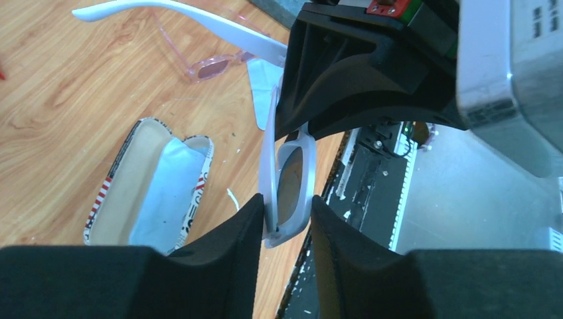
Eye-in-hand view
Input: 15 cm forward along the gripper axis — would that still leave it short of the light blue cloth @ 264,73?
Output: yes
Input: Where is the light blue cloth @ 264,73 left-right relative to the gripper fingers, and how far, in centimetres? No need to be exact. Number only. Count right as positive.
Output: -4
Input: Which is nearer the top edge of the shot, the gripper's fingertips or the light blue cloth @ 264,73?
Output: the light blue cloth @ 264,73
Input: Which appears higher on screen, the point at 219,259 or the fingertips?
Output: the fingertips
